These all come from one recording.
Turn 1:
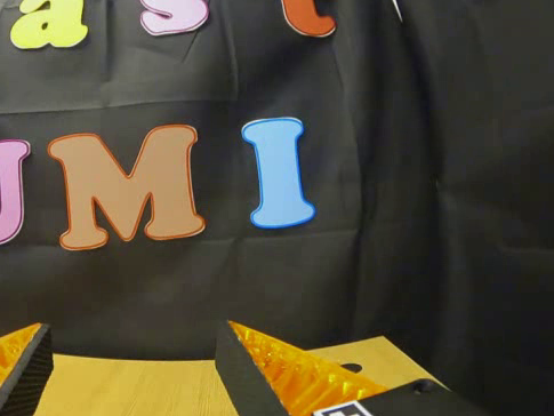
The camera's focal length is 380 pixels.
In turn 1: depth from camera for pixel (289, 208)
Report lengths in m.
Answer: 0.986
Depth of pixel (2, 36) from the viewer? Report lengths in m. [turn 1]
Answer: 0.748
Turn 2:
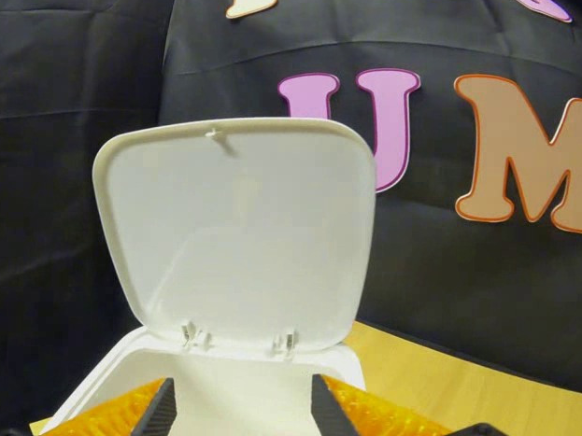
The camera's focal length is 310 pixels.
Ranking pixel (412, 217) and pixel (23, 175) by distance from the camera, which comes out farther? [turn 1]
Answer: pixel (412, 217)
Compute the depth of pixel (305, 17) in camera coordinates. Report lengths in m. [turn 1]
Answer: 1.051
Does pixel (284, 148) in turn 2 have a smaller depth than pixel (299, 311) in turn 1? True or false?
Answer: true
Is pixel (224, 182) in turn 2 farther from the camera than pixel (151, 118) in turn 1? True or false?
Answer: false
